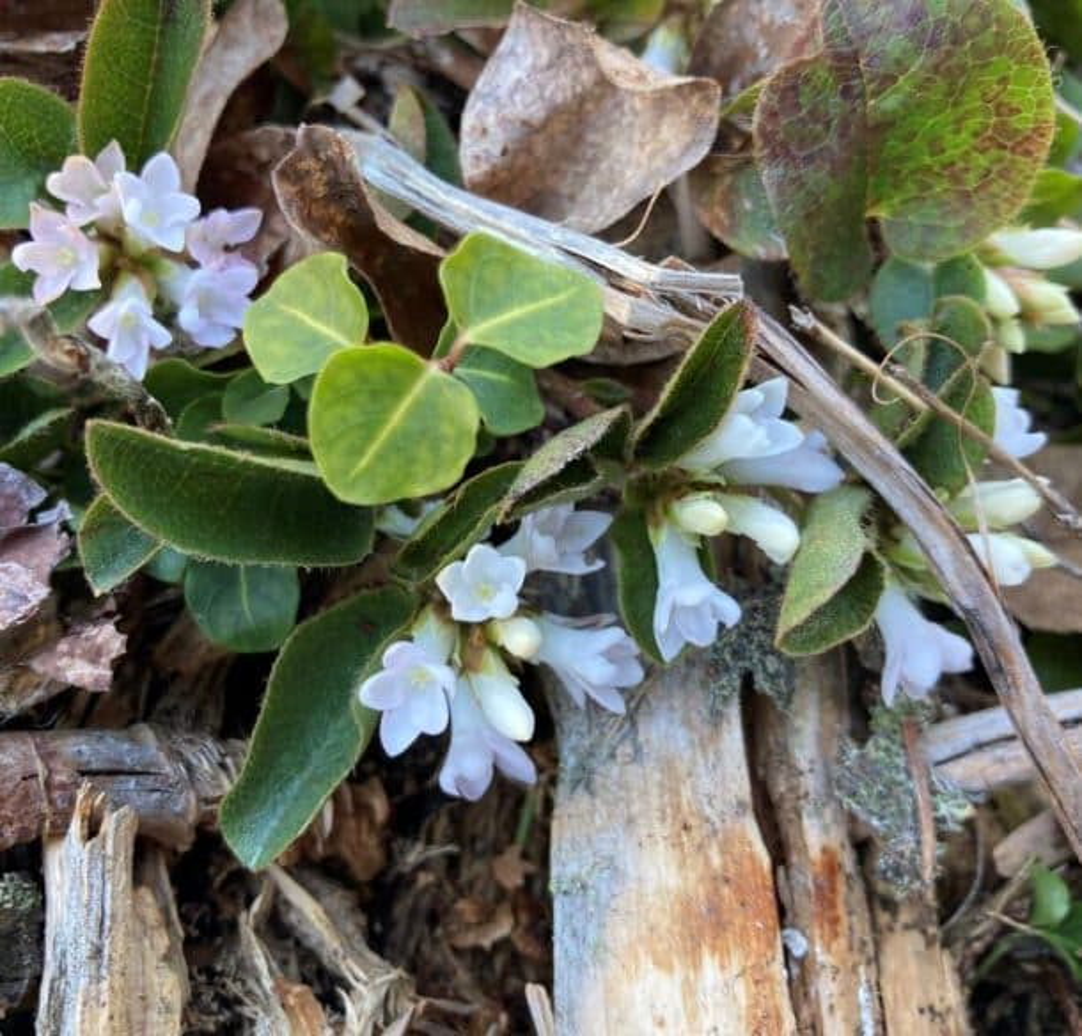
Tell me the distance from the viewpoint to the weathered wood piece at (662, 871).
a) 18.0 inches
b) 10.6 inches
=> b
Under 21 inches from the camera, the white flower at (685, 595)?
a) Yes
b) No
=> a
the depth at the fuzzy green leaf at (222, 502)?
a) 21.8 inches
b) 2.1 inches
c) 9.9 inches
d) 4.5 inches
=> c
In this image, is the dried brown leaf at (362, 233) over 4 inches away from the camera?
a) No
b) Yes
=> b
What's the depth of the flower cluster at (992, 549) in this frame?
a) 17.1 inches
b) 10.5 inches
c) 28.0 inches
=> b
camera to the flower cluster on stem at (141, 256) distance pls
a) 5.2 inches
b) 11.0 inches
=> b
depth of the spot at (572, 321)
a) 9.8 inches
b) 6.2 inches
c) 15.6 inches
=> a
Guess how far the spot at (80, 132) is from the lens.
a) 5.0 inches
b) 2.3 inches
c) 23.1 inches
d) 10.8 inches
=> d
